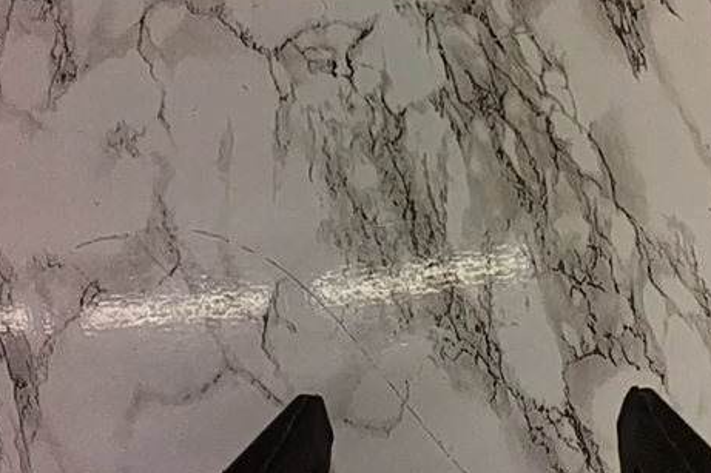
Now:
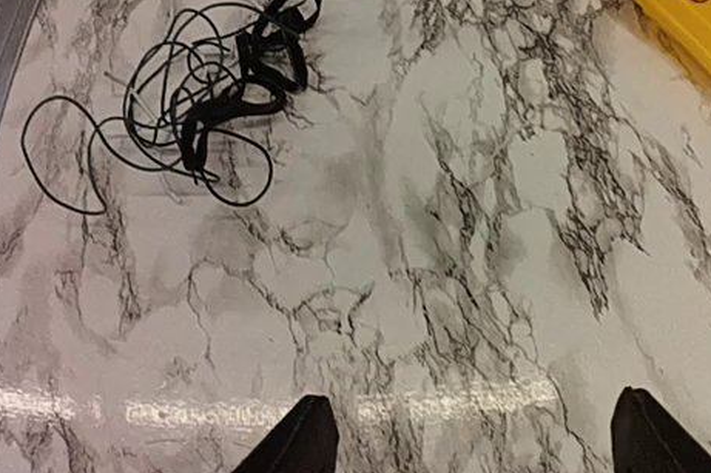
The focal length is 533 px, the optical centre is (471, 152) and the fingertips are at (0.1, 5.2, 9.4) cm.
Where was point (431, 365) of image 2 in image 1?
[451, 116]
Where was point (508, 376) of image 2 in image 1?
[544, 133]
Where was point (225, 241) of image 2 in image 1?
out of view
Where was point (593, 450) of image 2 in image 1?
[645, 232]
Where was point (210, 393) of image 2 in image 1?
[163, 165]
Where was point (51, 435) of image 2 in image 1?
out of view
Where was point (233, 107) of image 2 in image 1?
out of view
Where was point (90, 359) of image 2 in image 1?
[9, 141]
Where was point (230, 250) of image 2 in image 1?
out of view
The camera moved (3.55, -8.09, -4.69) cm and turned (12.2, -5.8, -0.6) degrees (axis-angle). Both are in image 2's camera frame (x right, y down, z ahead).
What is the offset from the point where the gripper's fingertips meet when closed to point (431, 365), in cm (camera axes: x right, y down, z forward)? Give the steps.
Same point in image 1: (451, 116)
Lens distortion: too large to triangulate
Depth by eye ≈ 26.6 cm
Right of the camera ≈ -2.1 cm
Down from the camera ≈ 11.3 cm
From the fingertips = (right, down, depth) − fingertips = (-2.1, 11.3, 26.6) − (0.1, 5.2, 9.4) = (-2.2, 6.1, 17.2) cm
Would the fingertips close on that exact spot? no
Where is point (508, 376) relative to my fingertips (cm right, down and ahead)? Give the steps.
Same point in image 1: (544, 133)
Lens distortion: too large to triangulate
Depth by eye ≈ 27.2 cm
Right of the camera ≈ 2.0 cm
Down from the camera ≈ 12.2 cm
From the fingertips = (right, down, depth) − fingertips = (2.0, 12.2, 27.2) − (0.1, 5.2, 9.4) = (1.9, 7.0, 17.8) cm
Would the fingertips close on that exact spot? no
